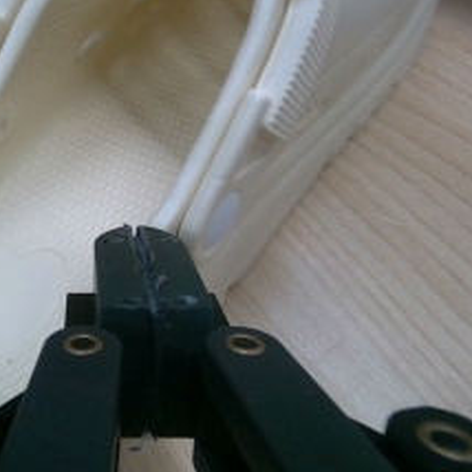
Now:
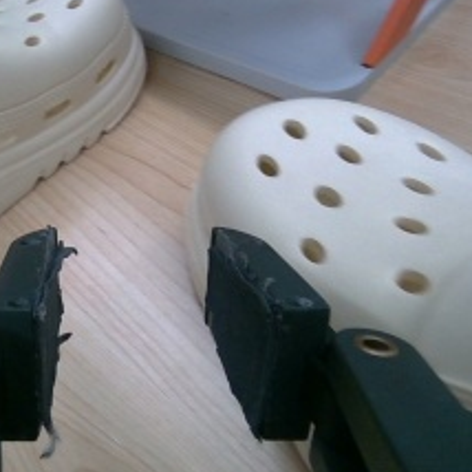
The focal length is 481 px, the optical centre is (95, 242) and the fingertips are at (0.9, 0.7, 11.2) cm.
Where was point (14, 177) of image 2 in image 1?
[309, 167]
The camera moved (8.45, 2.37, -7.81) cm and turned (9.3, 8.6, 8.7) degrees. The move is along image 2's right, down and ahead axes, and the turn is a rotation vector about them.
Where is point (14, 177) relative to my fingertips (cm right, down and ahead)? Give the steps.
Match in image 1: (309, 167)
Lens distortion: small
Without the rotation = (309, 167) rotated by (-9.3, -8.6, -8.7) degrees = (218, 223)
Parallax in x = 218 − 14 = 204 px
Pixels from centre = 218 − 95 = 123 px
Depth = (focal length × move right − pixels from centre × move ahead) ÷ parallax = (481 × 8.45 − 123 × (-7.81)) ÷ 204 = (4064.45 − (-960.63)) ÷ 204 = 5025.08 ÷ 204 = 24.6 cm
Right of the camera = (x − centre x) × depth ÷ focal length = (14 − 95) × 24.6 ÷ 481 = -4.1 cm
Down from the camera = (y − centre y) × depth ÷ focal length = (177 − 242) × 24.6 ÷ 481 = -3.3 cm
Offset = (right, down, depth) − fingertips = (-4.1, -3.3, 24.6) − (0.9, 0.7, 11.2) = (-5.0, -4.0, 13.4) cm
Between the fingers? no
